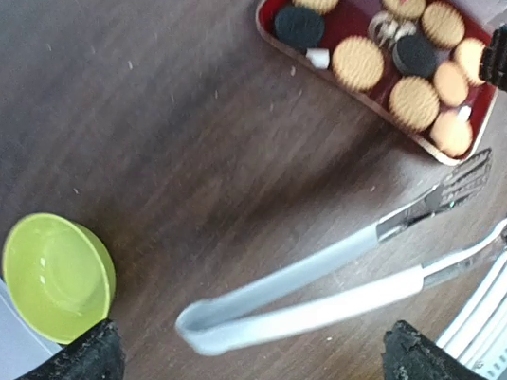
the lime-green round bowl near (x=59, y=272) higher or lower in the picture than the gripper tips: higher
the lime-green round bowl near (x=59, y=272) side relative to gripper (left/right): left
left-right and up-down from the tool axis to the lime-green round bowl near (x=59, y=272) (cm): 18 to the left; 10 down
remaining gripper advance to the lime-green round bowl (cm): 13
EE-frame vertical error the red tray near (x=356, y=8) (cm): 13 up
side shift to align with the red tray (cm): 10 to the right
